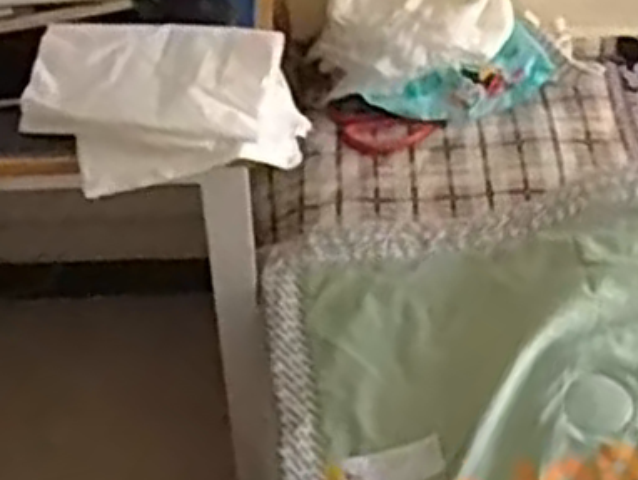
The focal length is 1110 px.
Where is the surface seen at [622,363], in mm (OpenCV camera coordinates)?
(250, 102, 902)

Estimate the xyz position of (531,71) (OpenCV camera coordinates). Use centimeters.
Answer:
(23.4, -18.5, 120.6)

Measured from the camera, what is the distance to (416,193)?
1147mm

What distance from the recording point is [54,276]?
1.713 meters

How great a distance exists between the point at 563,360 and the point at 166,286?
3.089ft

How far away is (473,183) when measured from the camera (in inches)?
45.52

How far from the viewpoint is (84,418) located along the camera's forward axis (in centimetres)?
173.0

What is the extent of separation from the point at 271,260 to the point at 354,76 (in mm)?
230

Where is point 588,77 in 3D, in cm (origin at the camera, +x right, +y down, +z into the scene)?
(31.3, -18.8, 127.3)

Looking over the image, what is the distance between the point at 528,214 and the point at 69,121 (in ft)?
1.411

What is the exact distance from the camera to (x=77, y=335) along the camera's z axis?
1726mm

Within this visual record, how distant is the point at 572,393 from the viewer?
2.899ft

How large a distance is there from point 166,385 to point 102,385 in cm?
9.6

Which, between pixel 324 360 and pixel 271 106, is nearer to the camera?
pixel 271 106

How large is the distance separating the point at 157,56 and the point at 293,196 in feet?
0.957

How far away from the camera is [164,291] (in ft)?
5.708

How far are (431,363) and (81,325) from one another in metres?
0.908

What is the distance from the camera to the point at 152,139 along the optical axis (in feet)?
2.795

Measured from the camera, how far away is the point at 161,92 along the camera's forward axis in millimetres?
867
